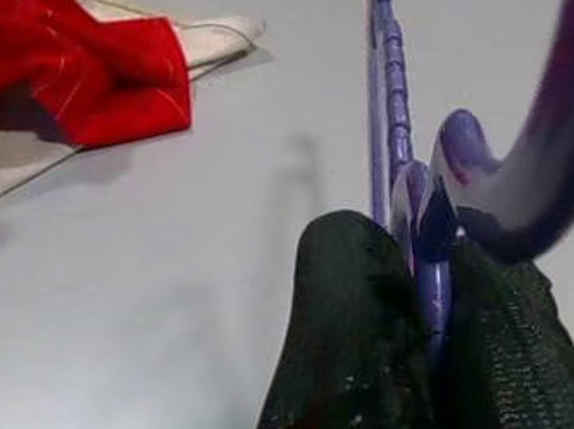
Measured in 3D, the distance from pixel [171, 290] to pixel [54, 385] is 2 inches.
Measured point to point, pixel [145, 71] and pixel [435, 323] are 13 inches apart.
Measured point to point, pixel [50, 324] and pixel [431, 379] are 8 inches apart.
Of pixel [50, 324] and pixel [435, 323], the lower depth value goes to pixel [435, 323].
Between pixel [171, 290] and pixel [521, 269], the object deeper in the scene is pixel [171, 290].
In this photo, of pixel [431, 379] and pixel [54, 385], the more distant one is pixel [54, 385].
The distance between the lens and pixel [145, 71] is 15 inches.
